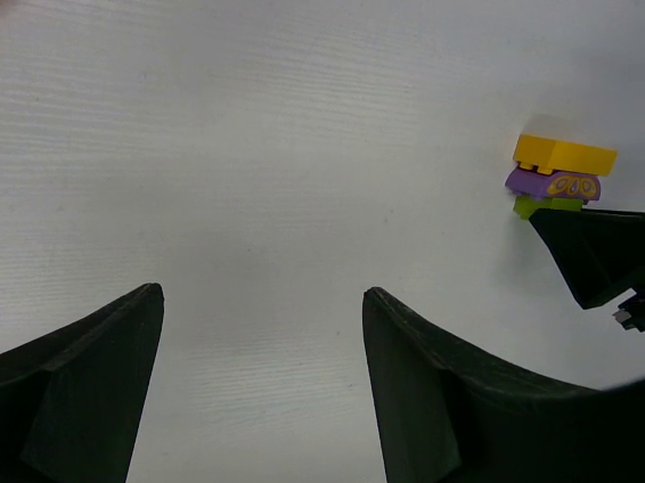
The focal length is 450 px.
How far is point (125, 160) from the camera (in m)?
0.246
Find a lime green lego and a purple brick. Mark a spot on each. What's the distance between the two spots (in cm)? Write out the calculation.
Lime green lego: pixel (524, 207), depth ≈ 33.7 cm
Purple brick: pixel (562, 185), depth ≈ 31.4 cm
Gap across the image ≈ 2.0 cm
Depth gap = 33.7 - 31.4 = 2.3 cm
Straight-line distance = √(gap across the image² + depth gap²) = √(2.0² + 2.3²) = 3.0 cm
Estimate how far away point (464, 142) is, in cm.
31.4
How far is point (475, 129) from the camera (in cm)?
31.3
